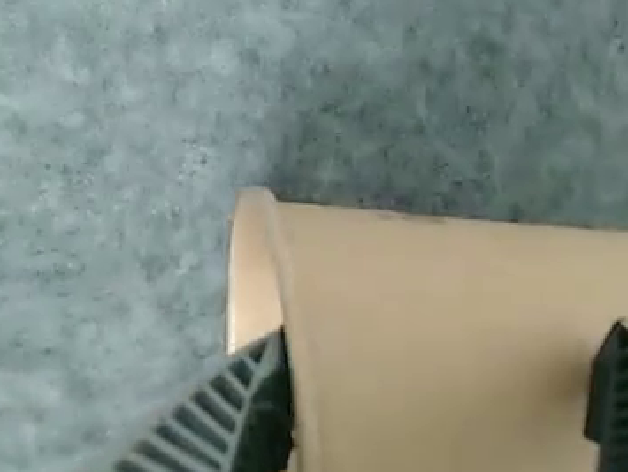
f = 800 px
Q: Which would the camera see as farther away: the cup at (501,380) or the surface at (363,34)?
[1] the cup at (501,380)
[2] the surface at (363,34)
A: [2] the surface at (363,34)
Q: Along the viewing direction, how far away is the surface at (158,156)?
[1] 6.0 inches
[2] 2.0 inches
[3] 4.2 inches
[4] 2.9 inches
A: [1] 6.0 inches
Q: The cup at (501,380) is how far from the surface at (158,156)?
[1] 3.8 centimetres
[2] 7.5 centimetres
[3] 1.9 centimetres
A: [2] 7.5 centimetres
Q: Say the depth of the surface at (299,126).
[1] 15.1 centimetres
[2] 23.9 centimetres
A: [1] 15.1 centimetres
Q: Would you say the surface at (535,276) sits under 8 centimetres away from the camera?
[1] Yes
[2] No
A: [2] No
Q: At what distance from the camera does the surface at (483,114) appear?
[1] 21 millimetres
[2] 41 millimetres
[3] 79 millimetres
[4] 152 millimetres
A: [4] 152 millimetres
